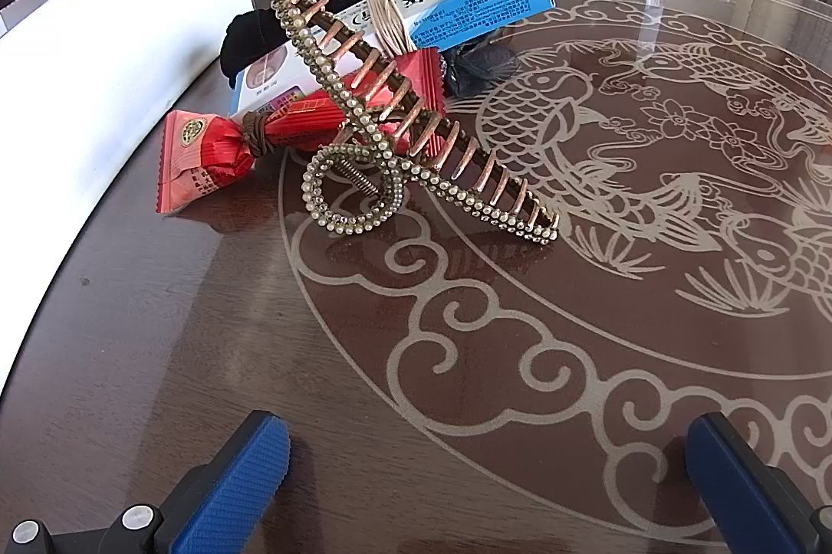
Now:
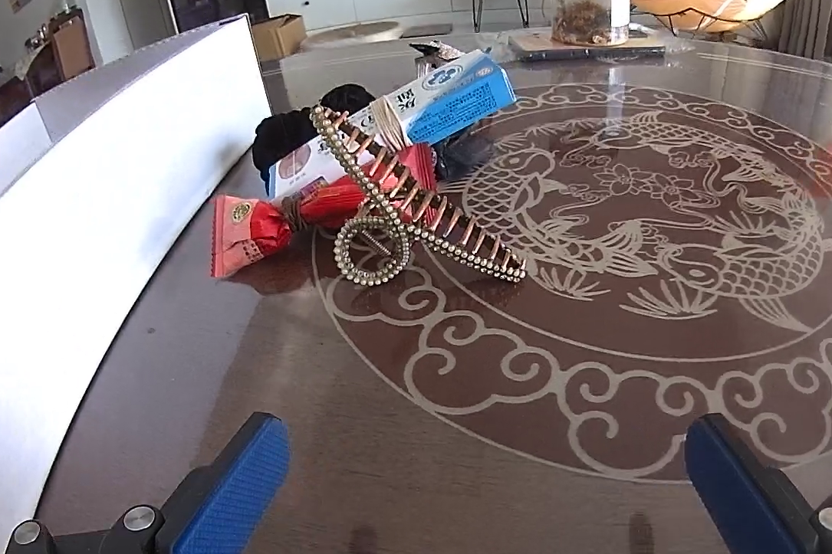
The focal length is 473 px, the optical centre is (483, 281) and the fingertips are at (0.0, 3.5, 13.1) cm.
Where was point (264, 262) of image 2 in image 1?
[218, 194]
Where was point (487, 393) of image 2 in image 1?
[499, 407]
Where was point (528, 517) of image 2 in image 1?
out of view
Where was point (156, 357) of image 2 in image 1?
[94, 318]
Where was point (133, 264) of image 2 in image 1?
[74, 194]
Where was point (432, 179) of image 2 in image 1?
[439, 95]
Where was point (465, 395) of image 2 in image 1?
[468, 408]
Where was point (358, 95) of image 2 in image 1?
out of view
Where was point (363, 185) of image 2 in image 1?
[342, 101]
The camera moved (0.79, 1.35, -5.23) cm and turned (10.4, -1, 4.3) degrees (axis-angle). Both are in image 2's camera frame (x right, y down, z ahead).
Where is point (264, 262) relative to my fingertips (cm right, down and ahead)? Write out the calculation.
Match in image 1: (218, 194)
Lens distortion: too large to triangulate
Estimated depth: about 22.6 cm
Right of the camera: about -11.3 cm
Down from the camera: about -1.0 cm
From the fingertips = (right, down, depth) - fingertips = (-11.3, -1.0, 22.6) - (0.0, 3.5, 13.1) = (-11.3, -4.5, 9.5) cm
Would the fingertips close on that exact spot? no
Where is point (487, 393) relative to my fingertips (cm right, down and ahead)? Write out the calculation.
Match in image 1: (499, 407)
Lens distortion: small
Corrected for the turn = (499, 407) rotated by (-10.4, 1, -4.3) degrees = (522, 503)
Parallax in y = 503 - 393 = 110 px
Pixels from centre = 503 - 281 = 222 px
Depth = (focal length * move down - pixels from centre * move ahead) / parallax = (473 * 1.35 - 222 * (-5.23)) / 110 = (638.55 - (-1161.06)) / 110 = 1799.61 / 110 = 16.4 cm
Right of the camera = (x - centre x) * depth / focal length = (487 - 483) * 16.4 / 473 = 0.1 cm
Down from the camera = (y - centre y) * depth / focal length = (393 - 281) * 16.4 / 473 = 3.9 cm
From the fingertips = (right, down, depth) - fingertips = (0.1, 3.9, 16.4) - (0.0, 3.5, 13.1) = (0.1, 0.4, 3.3) cm
Would the fingertips close on that exact spot? no
